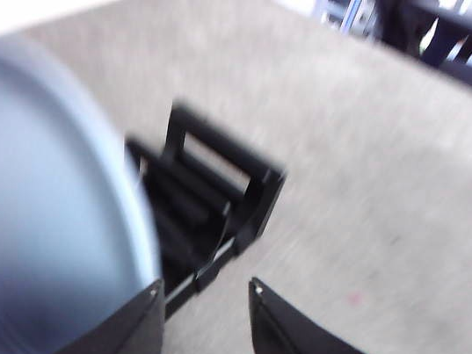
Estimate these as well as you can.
[request] left/right + up/down from the gripper axis to the blue plate near column 17, row 202
A) right: 0.102 metres; up: 0.001 metres B) left: 0.102 metres; up: 0.001 metres
[reply] B) left: 0.102 metres; up: 0.001 metres
[request] Along the tool's pointing axis, how far past the tip is the blue plate near column 17, row 202?
A) 0.096 metres B) 0.043 metres C) 0.029 metres D) 0.065 metres
[reply] A) 0.096 metres
